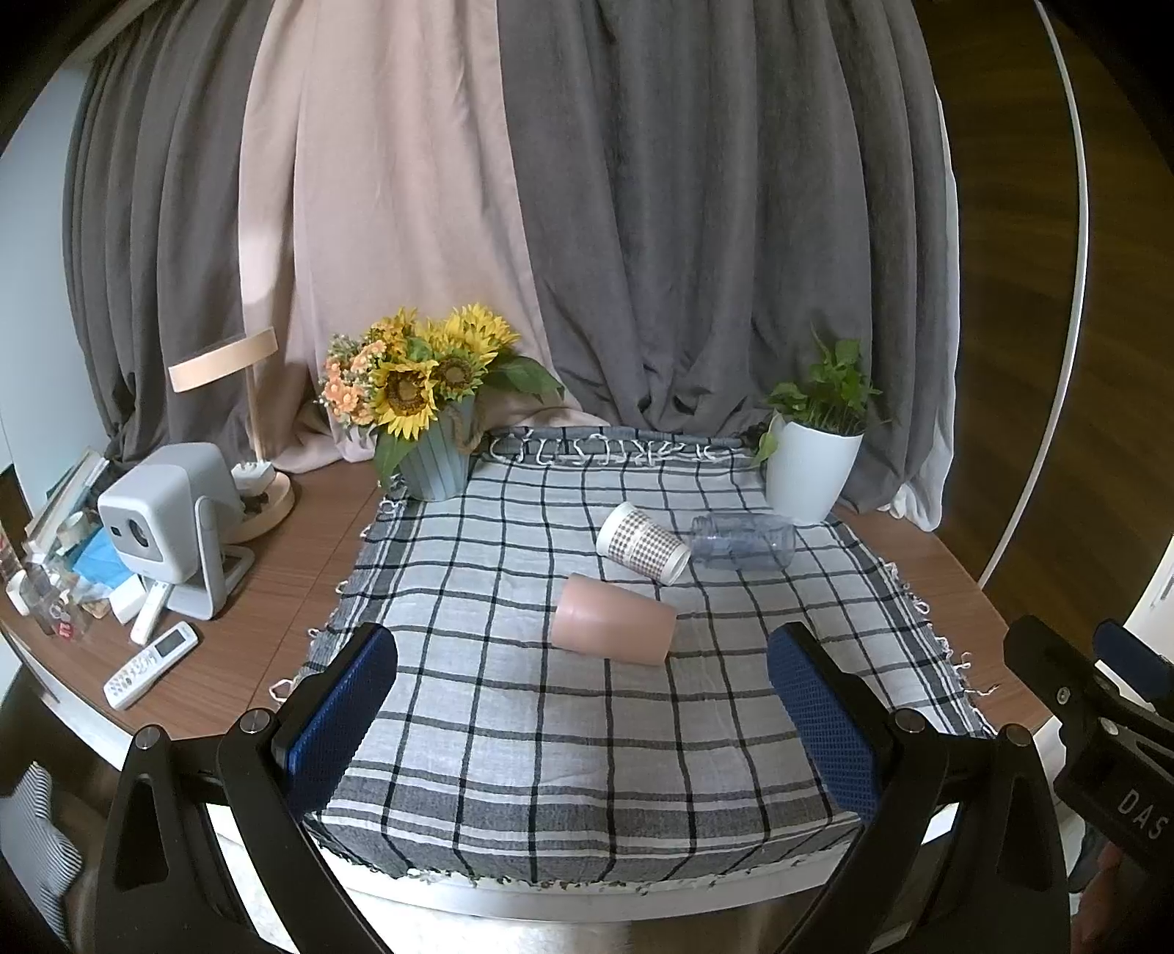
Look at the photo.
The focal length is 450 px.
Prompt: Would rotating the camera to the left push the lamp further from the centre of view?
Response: no

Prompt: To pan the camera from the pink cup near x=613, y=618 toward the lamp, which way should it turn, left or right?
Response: left

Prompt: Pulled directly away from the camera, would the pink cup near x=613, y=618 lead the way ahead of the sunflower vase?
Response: no

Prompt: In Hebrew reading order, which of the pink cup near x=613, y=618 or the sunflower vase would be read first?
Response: the pink cup

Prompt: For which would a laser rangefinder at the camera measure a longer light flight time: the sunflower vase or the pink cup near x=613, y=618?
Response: the sunflower vase

